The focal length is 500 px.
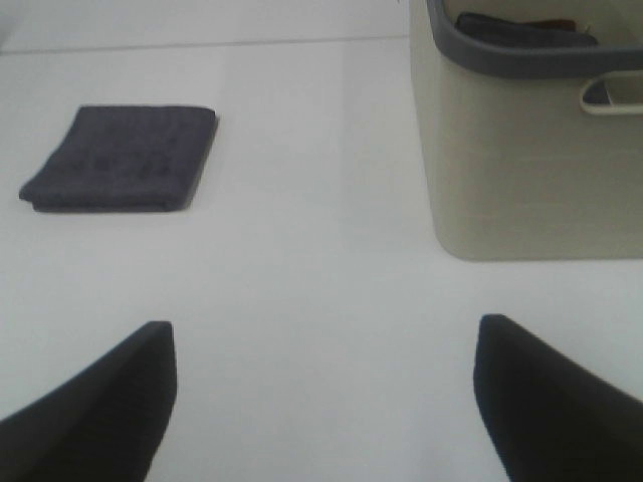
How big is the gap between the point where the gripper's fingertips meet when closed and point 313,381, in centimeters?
27.5

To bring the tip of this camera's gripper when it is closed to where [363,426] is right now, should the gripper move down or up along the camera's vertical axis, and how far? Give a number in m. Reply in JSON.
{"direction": "down", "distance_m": 0.113}

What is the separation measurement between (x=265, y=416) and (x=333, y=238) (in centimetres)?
16.3

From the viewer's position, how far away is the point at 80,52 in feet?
2.144

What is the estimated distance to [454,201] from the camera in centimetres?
38.4

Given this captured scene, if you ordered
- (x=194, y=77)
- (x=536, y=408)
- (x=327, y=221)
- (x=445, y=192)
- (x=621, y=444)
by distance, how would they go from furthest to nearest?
(x=194, y=77) > (x=327, y=221) > (x=445, y=192) > (x=536, y=408) > (x=621, y=444)

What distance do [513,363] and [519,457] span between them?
0.060 feet

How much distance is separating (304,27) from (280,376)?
45.9 centimetres

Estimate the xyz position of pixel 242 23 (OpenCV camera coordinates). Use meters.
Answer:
(-0.105, -0.265, 0.669)

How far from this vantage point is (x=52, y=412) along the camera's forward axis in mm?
79

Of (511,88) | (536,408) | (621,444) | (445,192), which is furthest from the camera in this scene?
(445,192)

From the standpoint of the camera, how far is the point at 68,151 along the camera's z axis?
0.525 m

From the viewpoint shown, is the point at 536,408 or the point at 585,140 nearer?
the point at 536,408

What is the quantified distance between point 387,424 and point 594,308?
187mm

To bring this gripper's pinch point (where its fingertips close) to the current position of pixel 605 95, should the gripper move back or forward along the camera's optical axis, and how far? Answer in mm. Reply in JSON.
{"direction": "forward", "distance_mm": 169}

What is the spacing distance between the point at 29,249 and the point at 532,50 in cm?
45.0

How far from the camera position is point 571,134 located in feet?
1.020

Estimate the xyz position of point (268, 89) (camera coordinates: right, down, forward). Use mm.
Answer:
(-62, -156, 588)

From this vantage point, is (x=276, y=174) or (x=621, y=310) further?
(x=276, y=174)

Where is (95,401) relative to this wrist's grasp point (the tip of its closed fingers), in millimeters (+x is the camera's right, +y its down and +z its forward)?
(-37, -2, -38)

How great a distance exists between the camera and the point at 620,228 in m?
0.385

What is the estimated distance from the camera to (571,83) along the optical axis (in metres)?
0.280

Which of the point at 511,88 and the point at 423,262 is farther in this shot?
the point at 423,262

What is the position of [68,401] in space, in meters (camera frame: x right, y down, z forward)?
(-0.041, 0.029, 0.083)

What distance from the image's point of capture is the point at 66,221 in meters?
0.491

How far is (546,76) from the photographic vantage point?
275 millimetres

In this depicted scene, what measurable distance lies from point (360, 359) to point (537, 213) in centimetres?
17.3
